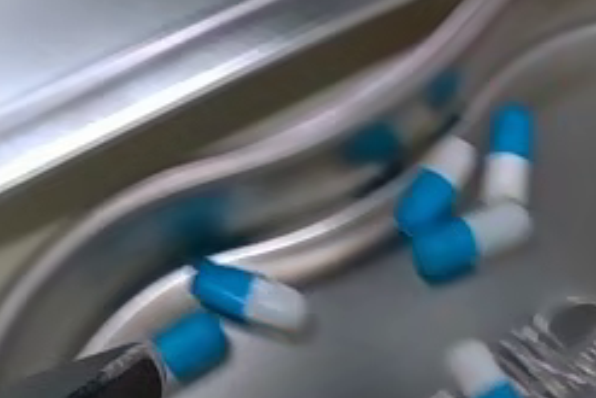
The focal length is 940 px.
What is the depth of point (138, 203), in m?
0.145
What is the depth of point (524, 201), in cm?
16.7
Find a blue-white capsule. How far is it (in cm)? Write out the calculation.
Location: (430, 194)
Edge pixels: (407, 233), (467, 142)
Size in the image = √((467 − 407)² + (233 − 142)²) = 109 px
True size ≈ 2.0 cm
Distance = focal length × true size ÷ size in the image = 940 × 2.0 ÷ 109 = 17.2 cm
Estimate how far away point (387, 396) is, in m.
0.159
